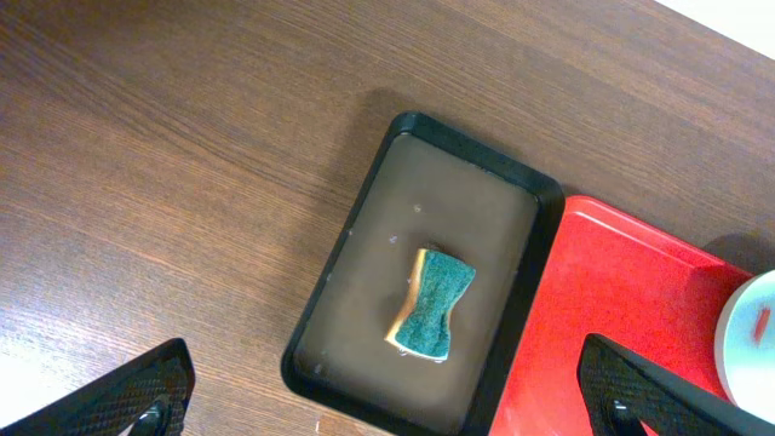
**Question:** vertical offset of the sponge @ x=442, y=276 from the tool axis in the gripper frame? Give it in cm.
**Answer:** 14 centimetres down

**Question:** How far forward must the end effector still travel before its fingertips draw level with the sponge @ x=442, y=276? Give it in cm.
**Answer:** 23 centimetres

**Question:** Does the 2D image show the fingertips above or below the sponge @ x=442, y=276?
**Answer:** below

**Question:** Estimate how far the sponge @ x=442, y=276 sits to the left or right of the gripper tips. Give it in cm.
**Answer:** 5 centimetres right

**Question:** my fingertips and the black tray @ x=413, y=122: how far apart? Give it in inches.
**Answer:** 13 inches

